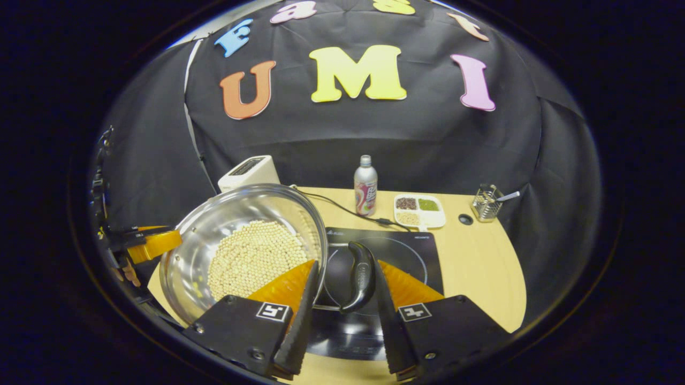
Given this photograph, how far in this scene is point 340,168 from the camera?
745 millimetres

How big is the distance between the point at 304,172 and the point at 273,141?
0.225 metres

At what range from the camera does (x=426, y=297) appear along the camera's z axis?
0.074m

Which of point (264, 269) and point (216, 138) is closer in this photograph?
point (264, 269)

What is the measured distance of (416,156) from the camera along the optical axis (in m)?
0.644

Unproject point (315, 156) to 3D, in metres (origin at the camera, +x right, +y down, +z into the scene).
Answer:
(-0.126, -0.201, 0.730)

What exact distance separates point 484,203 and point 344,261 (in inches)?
18.52

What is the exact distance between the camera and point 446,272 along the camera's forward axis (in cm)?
30.8

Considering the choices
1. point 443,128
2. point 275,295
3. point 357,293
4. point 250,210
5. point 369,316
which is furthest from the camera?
point 443,128

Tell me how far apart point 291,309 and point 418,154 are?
70.9 centimetres

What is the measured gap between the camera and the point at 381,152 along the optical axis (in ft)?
2.194

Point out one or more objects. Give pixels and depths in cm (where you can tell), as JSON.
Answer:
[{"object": "induction cooktop", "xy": [398, 251], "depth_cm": 34.0}, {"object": "bench", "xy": [481, 267]}]

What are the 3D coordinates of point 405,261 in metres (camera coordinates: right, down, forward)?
(0.127, 0.150, 0.315)

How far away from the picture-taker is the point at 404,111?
1.804ft

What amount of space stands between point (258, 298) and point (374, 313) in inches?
7.88

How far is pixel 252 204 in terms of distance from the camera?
238mm

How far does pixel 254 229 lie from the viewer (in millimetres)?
235

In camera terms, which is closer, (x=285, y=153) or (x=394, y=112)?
(x=394, y=112)
